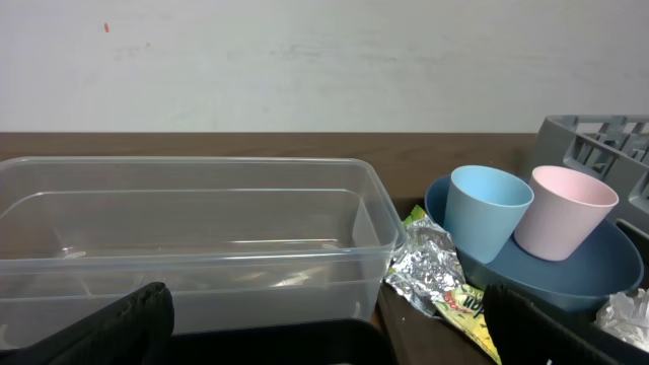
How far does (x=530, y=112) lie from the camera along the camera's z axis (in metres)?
0.68

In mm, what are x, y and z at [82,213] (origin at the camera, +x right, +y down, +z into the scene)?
(-229, 29, 306)

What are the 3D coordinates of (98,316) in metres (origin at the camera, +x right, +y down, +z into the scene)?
(-0.050, 0.029, 0.072)

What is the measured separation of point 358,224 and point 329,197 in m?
0.04

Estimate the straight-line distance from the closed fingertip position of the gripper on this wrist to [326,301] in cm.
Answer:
15.9

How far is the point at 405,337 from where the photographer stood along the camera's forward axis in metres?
0.27

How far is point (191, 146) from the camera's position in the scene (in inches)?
21.23

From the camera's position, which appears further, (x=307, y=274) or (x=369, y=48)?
(x=369, y=48)

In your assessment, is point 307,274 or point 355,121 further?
point 355,121

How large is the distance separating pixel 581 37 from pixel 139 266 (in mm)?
798

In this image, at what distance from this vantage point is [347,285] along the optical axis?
0.23 m

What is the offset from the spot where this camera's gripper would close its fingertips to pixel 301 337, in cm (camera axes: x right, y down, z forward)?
(-1.7, 7.4, 13.5)

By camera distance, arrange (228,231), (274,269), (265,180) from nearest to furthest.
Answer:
(274,269) < (265,180) < (228,231)

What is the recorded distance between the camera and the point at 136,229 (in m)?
0.32

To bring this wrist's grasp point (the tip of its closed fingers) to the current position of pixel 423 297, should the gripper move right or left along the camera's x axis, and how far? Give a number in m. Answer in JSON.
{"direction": "right", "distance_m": 0.085}

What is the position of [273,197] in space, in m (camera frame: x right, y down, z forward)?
(-0.053, 0.014, 0.327)

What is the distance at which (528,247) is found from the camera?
13.95 inches

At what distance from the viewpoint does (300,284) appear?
227mm

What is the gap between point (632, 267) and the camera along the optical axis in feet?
0.97

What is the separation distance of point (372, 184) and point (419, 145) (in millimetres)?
344

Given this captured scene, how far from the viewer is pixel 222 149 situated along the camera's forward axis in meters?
0.54

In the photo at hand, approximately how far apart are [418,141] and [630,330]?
429 millimetres

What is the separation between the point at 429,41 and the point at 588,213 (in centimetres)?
38.9

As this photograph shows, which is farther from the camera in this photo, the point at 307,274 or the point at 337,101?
the point at 337,101

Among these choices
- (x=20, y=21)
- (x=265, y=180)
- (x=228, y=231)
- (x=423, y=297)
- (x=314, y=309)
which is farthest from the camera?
(x=20, y=21)

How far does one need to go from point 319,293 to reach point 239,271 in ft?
0.20

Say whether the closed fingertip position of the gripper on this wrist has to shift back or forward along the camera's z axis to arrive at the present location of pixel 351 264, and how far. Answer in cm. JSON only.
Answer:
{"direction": "forward", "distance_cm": 12.4}
